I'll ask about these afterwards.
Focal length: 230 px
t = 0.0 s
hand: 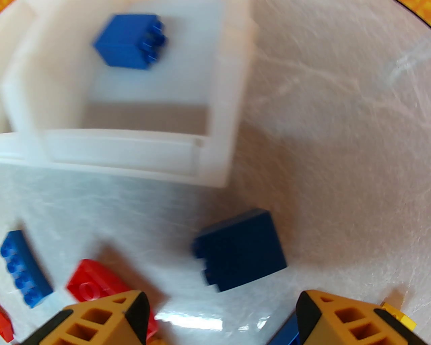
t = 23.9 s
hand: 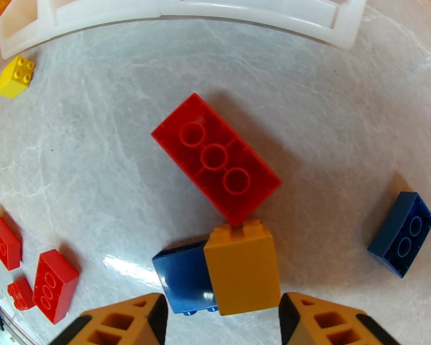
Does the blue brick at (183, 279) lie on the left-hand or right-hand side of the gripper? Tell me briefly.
The blue brick at (183, 279) lies to the gripper's left.
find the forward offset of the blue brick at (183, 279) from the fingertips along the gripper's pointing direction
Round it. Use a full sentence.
Along the gripper's pointing direction, the blue brick at (183, 279) lies ahead of the fingertips by 2 centimeters.
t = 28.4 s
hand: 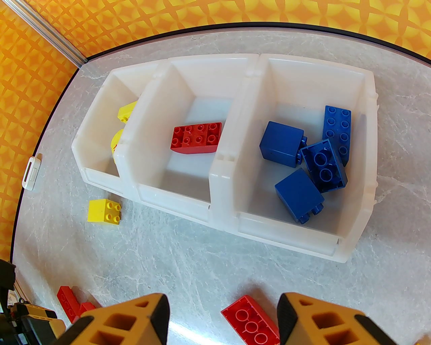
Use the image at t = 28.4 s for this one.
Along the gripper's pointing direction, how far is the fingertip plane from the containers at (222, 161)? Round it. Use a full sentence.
Moving straight along its axis, the tool tip reaches the level of the containers at (222, 161) after 11 centimeters.
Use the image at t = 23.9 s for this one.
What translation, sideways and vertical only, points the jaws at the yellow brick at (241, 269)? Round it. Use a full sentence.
Lining up the fingers on the yellow brick at (241, 269) means moving them 1 centimeter right and 1 centimeter up.
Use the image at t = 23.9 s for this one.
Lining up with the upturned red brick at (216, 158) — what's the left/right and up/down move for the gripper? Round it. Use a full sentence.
The lateral and vertical move bringing the gripper in line with the upturned red brick at (216, 158) is 0 centimeters left and 4 centimeters up.
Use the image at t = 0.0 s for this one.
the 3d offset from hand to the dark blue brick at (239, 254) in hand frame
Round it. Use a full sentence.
Your fingertips get to the dark blue brick at (239, 254) if you move the hand 1 centimeter right, 1 centimeter up and 2 centimeters forward.
